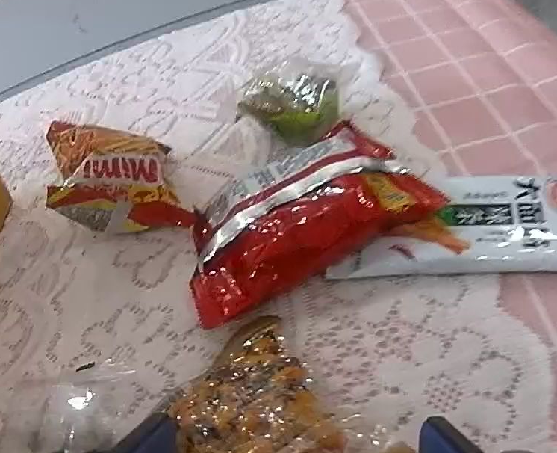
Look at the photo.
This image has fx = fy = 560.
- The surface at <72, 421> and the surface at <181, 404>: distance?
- about 66 mm
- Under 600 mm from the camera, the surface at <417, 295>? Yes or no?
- yes
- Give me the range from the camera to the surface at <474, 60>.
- about 363 mm
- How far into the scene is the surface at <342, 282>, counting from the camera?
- about 253 mm
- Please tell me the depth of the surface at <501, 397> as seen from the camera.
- about 196 mm
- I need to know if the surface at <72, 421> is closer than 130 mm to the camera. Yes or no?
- no
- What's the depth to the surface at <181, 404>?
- about 209 mm
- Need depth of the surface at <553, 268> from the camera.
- about 225 mm
